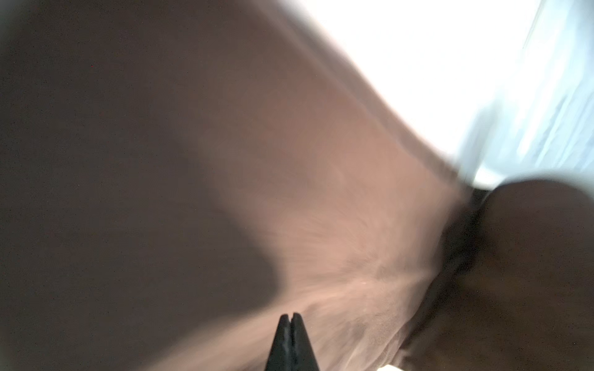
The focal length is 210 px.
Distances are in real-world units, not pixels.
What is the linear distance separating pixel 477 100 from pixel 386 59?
15.9 centimetres

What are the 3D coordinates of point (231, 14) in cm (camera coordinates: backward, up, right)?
(-6.0, 5.1, -1.7)

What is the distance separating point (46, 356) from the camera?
0.196 feet

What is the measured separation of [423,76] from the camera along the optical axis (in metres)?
0.13

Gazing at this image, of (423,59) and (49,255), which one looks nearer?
(49,255)

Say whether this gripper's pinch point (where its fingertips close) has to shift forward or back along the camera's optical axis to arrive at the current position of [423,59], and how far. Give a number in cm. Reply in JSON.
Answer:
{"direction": "forward", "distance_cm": 3.1}

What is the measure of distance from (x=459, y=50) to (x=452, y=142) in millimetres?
69

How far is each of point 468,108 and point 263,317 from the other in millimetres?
237

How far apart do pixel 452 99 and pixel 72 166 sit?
0.23m

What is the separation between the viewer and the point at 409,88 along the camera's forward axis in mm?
125

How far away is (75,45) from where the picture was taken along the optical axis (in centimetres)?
4.6

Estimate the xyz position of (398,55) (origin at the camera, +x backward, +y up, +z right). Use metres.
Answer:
(-0.110, 0.072, 0.058)

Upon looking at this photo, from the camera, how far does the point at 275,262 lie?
4.06 inches

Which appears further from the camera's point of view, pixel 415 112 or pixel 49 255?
pixel 415 112

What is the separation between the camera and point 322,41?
0.08 metres

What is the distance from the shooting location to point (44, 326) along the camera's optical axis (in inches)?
2.28

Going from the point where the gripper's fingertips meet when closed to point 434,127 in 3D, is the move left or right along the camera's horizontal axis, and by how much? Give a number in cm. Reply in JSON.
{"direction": "right", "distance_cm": 11.3}

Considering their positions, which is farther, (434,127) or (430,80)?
(434,127)

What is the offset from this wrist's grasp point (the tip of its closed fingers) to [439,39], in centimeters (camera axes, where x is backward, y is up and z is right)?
(-3.5, 14.4, 9.4)

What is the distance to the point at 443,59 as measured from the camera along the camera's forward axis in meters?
0.14

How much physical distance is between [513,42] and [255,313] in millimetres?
319

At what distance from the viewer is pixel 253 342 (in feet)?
0.37

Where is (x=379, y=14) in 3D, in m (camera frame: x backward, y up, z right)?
(-0.094, 0.078, 0.040)

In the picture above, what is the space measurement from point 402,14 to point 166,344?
174mm

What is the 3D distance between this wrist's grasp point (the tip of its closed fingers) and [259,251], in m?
0.03

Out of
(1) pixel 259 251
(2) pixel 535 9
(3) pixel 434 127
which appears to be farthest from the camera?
(2) pixel 535 9

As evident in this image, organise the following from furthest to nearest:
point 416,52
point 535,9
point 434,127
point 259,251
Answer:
point 535,9, point 434,127, point 416,52, point 259,251
